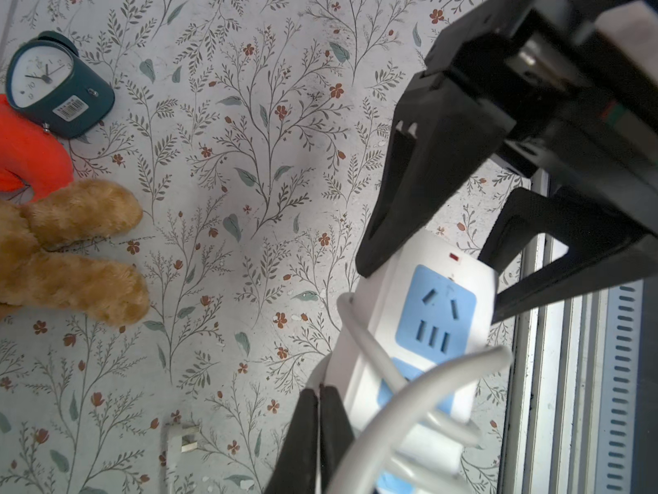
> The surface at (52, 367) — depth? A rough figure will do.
33 cm
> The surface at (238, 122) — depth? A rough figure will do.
35 cm
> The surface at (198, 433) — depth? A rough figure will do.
33 cm
